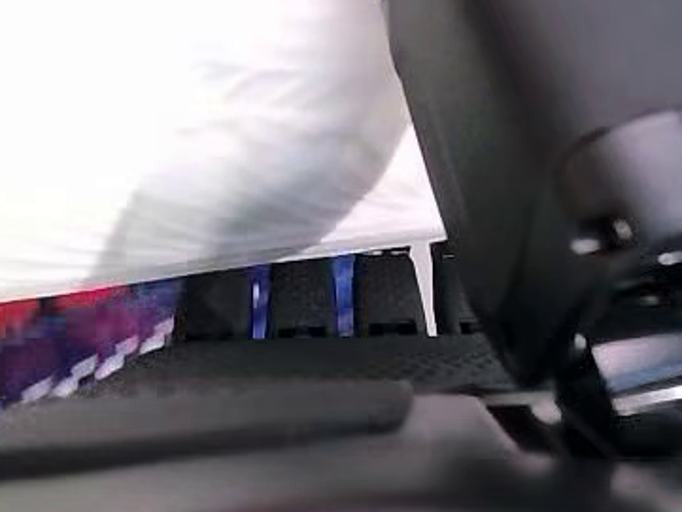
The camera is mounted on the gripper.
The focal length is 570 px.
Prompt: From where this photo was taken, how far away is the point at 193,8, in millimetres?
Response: 96mm.

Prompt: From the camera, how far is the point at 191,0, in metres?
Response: 0.096m.

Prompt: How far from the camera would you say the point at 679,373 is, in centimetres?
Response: 5.4cm.

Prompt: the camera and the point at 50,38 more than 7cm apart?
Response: Yes.

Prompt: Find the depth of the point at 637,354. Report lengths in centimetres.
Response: 5.4cm.

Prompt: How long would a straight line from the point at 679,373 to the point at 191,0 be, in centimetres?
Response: 8.9cm.

